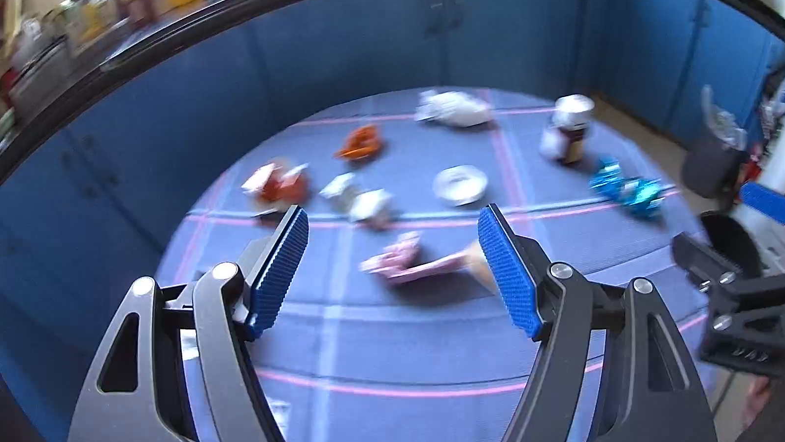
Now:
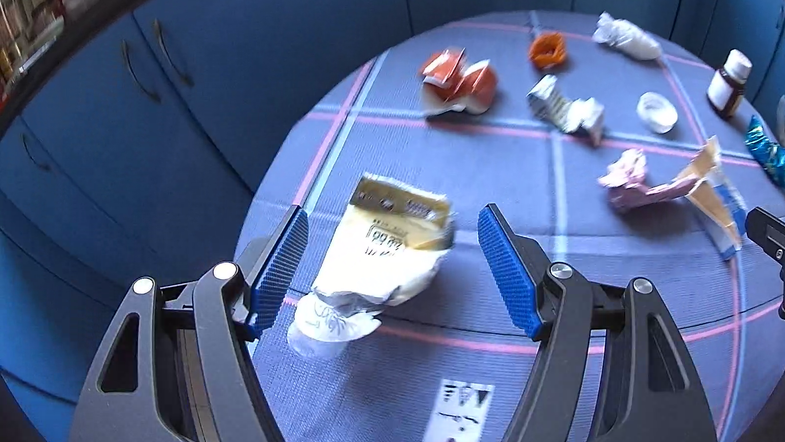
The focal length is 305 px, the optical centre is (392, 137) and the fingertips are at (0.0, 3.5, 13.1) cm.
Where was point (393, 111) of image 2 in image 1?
[239, 213]
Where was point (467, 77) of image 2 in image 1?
[283, 183]
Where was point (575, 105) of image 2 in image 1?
[364, 197]
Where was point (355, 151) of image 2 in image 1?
[213, 245]
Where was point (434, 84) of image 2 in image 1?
[257, 192]
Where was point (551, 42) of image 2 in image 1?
[364, 134]
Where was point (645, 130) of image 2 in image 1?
[442, 206]
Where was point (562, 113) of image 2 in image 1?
[353, 205]
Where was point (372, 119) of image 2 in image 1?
[226, 220]
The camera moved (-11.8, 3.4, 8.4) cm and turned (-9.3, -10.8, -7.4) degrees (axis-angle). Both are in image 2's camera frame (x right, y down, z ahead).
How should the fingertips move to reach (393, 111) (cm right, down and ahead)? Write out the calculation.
In image 1: (239, 213)
Lens distortion: too large to triangulate
Depth ≈ 24.8 cm
Right of the camera = (x − centre x) × depth ÷ focal length = (393 − 392) × 24.8 ÷ 305 = 0.1 cm
Down from the camera = (y − centre y) × depth ÷ focal length = (111 − 137) × 24.8 ÷ 305 = -2.1 cm
Offset = (right, down, depth) − fingertips = (0.1, -2.1, 24.8) − (0.0, 3.5, 13.1) = (0.1, -5.6, 11.7) cm
Between the fingers? no
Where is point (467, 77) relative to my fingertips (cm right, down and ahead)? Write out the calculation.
In image 1: (283, 183)
Lens distortion: too large to triangulate
Depth ≈ 23.0 cm
Right of the camera ≈ 5.9 cm
Down from the camera ≈ -4.7 cm
Offset = (right, down, depth) − fingertips = (5.9, -4.7, 23.0) − (0.0, 3.5, 13.1) = (5.9, -8.2, 9.9) cm
Between the fingers? no
